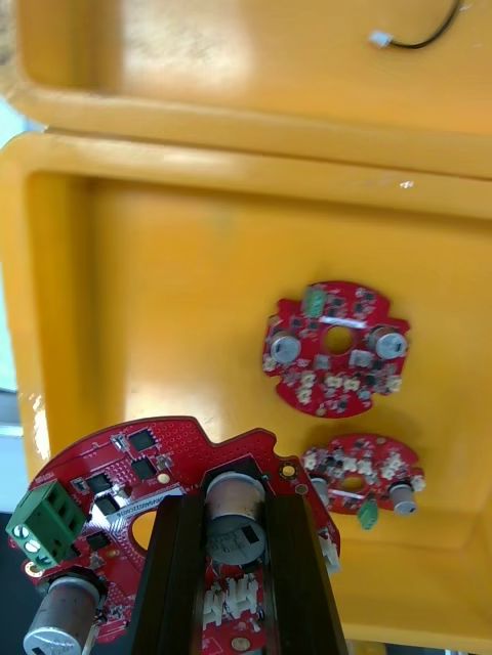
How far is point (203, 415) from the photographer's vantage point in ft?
0.953

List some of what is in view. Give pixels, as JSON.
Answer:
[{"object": "circuit board", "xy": [132, 460]}]

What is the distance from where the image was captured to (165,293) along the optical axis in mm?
257

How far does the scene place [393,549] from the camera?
0.330 m

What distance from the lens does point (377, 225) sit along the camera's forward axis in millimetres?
234

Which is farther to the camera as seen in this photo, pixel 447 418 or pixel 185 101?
pixel 447 418

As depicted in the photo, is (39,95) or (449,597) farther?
(449,597)

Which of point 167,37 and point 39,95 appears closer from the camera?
point 39,95

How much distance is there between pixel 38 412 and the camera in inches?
9.08

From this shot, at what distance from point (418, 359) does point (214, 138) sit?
194 millimetres

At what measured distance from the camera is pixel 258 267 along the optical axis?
0.811 feet

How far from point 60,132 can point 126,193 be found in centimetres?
7.0

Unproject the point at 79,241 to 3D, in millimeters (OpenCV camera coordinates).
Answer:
(-92, -45, 237)

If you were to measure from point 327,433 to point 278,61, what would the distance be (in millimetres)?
237

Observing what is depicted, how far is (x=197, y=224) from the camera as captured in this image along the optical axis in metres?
0.239

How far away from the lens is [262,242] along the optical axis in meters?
0.241

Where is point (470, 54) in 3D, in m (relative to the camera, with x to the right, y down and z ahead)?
(0.119, -0.133, 0.201)
